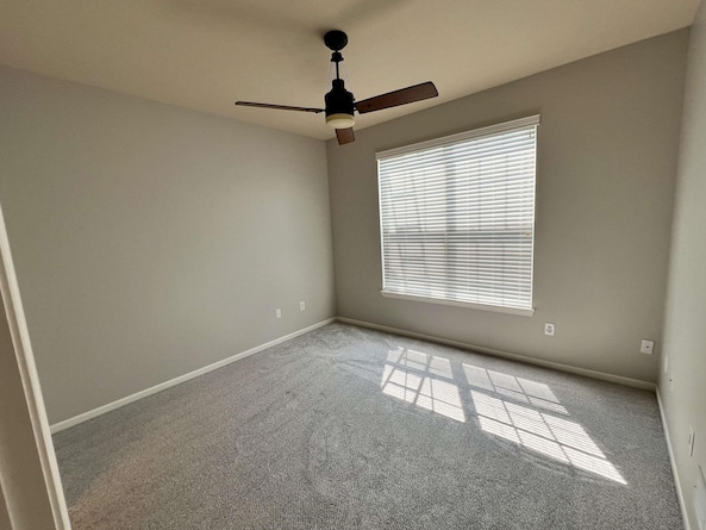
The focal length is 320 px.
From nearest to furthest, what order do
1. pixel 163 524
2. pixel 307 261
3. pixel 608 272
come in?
pixel 163 524 < pixel 608 272 < pixel 307 261

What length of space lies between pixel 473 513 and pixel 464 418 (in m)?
0.76

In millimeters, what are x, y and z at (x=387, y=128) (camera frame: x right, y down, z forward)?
(398, -1567, 3648)

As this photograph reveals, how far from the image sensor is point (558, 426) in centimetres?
209

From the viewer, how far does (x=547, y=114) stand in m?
2.64

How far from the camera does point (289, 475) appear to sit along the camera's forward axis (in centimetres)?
181

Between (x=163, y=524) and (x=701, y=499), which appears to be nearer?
(x=701, y=499)

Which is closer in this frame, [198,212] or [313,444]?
[313,444]

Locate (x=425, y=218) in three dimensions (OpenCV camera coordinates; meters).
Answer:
(0.81, -0.52, 3.53)

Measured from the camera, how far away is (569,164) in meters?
2.58

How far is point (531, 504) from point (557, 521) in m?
0.12

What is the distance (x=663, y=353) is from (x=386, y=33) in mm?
2933

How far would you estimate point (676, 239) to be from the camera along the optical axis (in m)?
2.05

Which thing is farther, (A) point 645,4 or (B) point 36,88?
(B) point 36,88

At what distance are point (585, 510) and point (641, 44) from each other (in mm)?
2941

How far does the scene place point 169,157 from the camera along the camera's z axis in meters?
2.89

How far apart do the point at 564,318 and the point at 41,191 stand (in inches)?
166

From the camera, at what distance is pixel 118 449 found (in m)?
2.13

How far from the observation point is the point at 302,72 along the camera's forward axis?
2.42 metres

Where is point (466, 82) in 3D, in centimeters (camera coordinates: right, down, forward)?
(98, -157, 274)

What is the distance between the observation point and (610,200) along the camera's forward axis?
2.44 meters

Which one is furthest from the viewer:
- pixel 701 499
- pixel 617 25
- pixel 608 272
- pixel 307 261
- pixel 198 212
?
pixel 307 261

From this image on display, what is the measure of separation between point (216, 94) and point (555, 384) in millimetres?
3757
